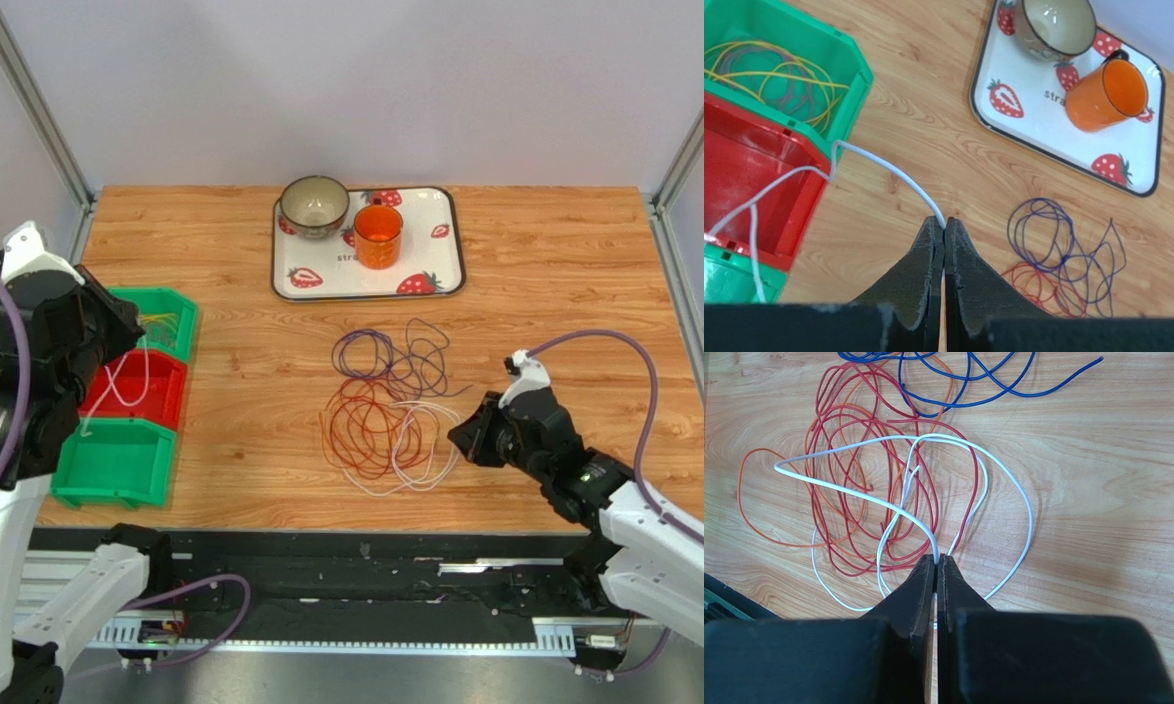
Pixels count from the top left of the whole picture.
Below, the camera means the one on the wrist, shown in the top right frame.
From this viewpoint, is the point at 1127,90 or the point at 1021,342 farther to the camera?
the point at 1127,90

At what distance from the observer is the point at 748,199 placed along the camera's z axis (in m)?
0.442

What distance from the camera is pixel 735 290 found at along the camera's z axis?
415 mm

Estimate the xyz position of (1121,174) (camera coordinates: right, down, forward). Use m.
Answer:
(0.291, -0.002, 0.661)

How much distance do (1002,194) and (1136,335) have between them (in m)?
0.542

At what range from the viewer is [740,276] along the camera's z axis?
16.49 inches

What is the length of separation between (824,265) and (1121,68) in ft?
1.589

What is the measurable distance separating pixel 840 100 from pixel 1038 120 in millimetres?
291

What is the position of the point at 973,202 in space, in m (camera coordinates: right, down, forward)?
(0.045, 0.034, 0.549)

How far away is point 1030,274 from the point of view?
55.9 centimetres

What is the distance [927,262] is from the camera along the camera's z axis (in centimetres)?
10.0

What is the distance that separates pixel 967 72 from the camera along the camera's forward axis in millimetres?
591

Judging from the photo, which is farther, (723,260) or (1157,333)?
(723,260)

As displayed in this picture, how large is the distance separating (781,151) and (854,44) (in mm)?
137

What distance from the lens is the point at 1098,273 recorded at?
0.604 metres

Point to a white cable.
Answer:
[901,174]

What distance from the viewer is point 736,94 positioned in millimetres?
386

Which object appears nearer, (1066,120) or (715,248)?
(715,248)

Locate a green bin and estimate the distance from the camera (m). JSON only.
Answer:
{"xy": [782, 18], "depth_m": 0.433}
